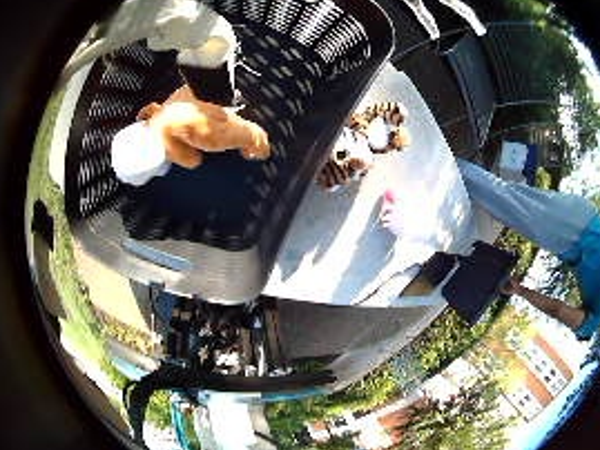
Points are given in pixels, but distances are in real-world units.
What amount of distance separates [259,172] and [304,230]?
14.2cm

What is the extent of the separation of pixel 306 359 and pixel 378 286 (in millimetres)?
1969

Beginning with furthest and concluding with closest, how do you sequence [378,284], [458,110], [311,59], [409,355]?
[409,355], [458,110], [378,284], [311,59]

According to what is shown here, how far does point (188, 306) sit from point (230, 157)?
35.2 cm

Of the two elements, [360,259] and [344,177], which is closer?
[344,177]

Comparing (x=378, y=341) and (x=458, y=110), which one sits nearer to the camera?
(x=458, y=110)

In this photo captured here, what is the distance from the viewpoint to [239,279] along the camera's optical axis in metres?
0.217

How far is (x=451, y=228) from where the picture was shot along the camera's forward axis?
1.633ft

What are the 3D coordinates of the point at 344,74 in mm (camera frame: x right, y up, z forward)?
(45, 178, 147)

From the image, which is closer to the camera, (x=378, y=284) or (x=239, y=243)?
(x=239, y=243)

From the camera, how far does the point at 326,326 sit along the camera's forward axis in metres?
1.469

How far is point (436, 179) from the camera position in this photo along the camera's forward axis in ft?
1.191

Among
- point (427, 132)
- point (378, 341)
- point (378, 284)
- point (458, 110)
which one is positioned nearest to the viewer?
point (427, 132)

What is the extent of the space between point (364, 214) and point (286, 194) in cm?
23.0

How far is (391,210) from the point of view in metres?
0.330

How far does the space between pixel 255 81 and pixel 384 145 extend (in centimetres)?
22.2

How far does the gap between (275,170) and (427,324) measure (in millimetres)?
4486

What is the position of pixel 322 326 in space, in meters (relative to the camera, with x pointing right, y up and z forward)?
(0.179, -0.958, 1.444)

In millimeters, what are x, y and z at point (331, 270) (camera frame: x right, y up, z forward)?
(76, -116, 412)

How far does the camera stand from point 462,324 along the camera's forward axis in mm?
2341

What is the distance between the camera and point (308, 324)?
1371 mm

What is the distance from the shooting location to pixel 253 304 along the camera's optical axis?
0.638 meters

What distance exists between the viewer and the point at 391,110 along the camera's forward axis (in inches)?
7.35
